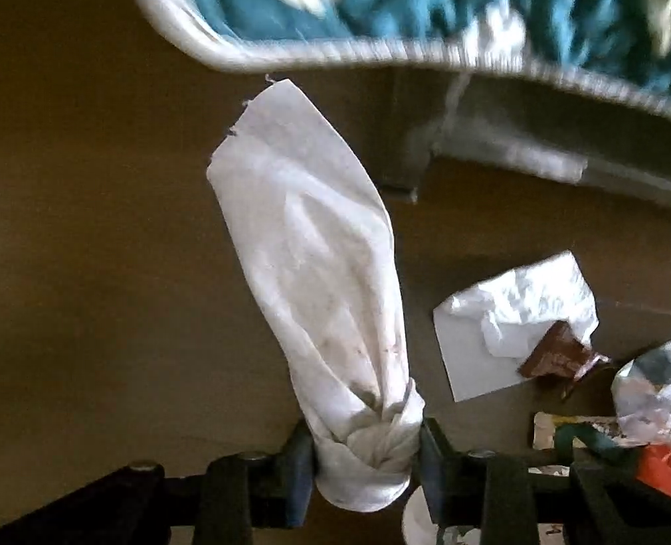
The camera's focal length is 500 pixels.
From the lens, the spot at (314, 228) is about 13.9 centimeters away.
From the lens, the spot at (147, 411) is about 33.4 centimeters away.
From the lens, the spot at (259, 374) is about 34.3 centimeters away.
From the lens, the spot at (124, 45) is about 40.8 centimeters away.
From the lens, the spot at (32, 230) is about 36.4 centimeters away.
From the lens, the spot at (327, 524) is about 31.9 centimeters away.
